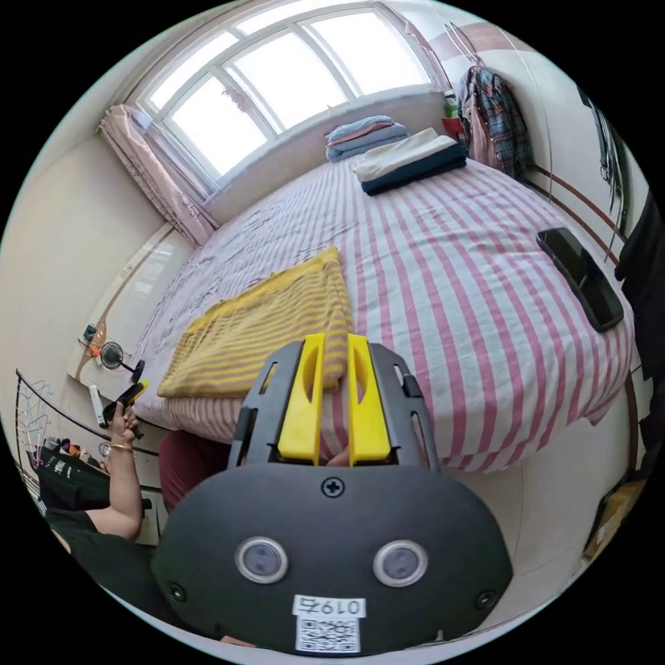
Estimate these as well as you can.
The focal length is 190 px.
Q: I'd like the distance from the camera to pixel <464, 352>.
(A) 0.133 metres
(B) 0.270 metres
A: B
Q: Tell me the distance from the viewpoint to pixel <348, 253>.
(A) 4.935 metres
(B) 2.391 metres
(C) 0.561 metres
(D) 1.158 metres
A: C
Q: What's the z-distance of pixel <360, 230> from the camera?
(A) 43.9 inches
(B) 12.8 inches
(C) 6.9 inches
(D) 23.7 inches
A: D
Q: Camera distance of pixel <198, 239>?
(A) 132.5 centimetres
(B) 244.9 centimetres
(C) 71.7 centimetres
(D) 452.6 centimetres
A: B
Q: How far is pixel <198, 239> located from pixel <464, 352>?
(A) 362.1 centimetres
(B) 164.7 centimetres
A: A
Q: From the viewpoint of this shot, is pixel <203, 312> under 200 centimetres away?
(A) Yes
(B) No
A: A
